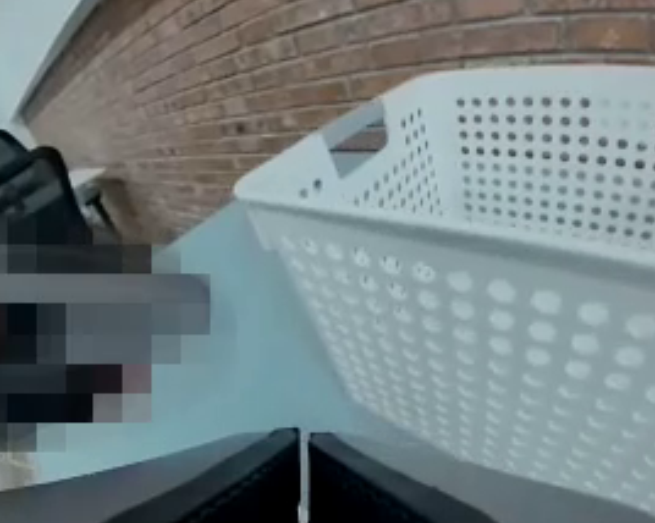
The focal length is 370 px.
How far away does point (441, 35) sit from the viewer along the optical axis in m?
0.558

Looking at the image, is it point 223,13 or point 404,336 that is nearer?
point 404,336

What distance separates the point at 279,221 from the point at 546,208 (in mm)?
275

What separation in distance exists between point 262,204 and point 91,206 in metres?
1.555

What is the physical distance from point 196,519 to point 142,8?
4.413ft

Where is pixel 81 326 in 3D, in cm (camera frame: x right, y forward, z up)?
(-7.8, 10.3, -2.1)

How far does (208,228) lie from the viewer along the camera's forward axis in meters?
0.683

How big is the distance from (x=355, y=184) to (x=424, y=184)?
0.104m

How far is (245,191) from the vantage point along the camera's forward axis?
202 millimetres

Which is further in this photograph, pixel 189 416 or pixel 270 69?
pixel 270 69

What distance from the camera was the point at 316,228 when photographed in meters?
0.177

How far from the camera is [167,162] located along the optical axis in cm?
143.1

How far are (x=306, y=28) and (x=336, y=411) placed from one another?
0.738m

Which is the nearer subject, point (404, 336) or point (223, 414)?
point (404, 336)

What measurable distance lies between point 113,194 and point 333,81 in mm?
2032

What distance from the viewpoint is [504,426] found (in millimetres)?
184

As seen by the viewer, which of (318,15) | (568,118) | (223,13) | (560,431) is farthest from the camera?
(223,13)

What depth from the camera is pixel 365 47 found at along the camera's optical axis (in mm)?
653

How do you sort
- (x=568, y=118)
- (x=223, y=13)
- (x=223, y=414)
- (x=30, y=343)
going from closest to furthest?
1. (x=30, y=343)
2. (x=568, y=118)
3. (x=223, y=414)
4. (x=223, y=13)

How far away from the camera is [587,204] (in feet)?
0.976

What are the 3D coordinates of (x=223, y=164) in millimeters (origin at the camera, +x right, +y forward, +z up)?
(-352, 1193, 329)

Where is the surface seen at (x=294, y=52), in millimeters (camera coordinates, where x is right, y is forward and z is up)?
(-70, 753, 470)

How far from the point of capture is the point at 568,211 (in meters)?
0.315
